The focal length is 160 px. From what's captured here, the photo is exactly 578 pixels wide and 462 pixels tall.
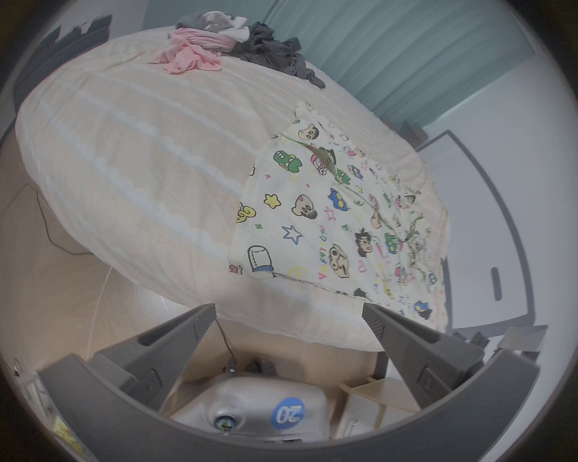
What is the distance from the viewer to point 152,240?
0.427 ft

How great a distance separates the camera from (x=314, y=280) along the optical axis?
184 mm

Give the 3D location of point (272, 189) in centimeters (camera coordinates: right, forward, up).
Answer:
(-2.1, 20.8, 5.7)

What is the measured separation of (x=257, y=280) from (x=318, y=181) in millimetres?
187

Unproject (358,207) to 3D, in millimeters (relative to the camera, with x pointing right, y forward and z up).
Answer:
(141, 294, 47)

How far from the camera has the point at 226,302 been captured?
0.542ft

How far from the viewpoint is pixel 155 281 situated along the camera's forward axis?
0.154 m

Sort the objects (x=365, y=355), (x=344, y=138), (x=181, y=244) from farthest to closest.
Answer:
(x=365, y=355)
(x=344, y=138)
(x=181, y=244)

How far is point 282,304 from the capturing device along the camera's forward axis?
178 mm

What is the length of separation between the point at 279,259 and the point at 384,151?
74.2 cm

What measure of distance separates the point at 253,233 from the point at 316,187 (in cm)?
14.0

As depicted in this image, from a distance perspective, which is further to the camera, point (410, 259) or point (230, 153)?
point (410, 259)

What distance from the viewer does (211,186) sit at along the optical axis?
17.0 centimetres

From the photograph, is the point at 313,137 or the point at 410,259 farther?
the point at 410,259

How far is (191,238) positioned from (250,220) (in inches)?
2.68

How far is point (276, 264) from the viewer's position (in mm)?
164

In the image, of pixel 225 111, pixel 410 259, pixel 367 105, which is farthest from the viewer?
pixel 367 105

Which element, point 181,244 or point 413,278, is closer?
point 181,244

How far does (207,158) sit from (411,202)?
628mm

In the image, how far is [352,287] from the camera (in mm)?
212

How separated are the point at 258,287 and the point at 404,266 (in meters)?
0.357

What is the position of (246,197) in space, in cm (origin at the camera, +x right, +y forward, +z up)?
(-5.1, 18.8, 4.3)

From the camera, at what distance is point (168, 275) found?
0.142 metres
